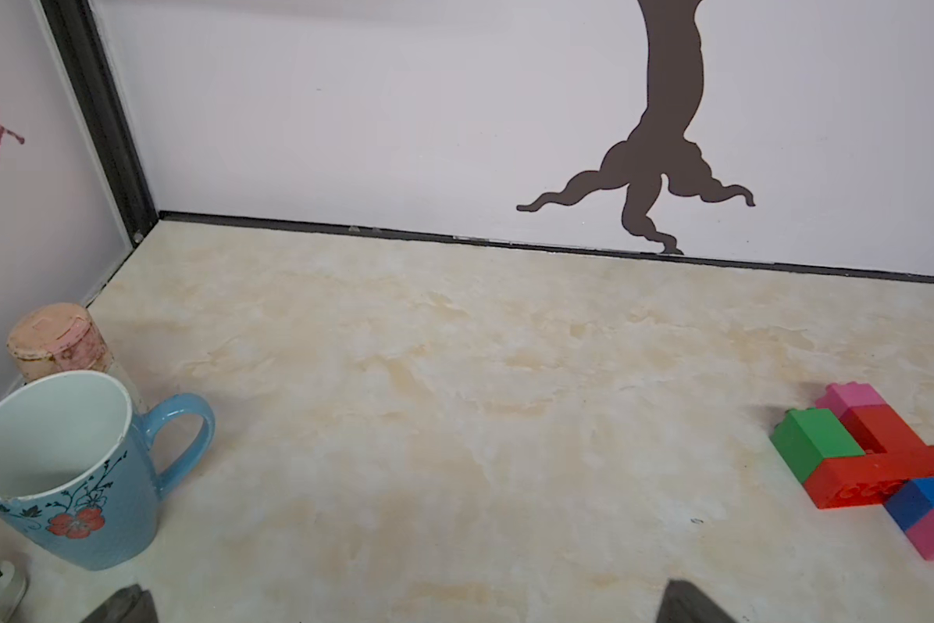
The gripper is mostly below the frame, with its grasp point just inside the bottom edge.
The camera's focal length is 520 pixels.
Which side of the fingers is the mug seen at (23, 459) on, and how far over? 21.7 cm left
I'd like the distance from the camera to the lime brick seen at (810, 435). approximately 37.3 cm
Quick check: fingertips to the mug seen at (23, 459), along the approach axis, how far? approximately 17.6 cm
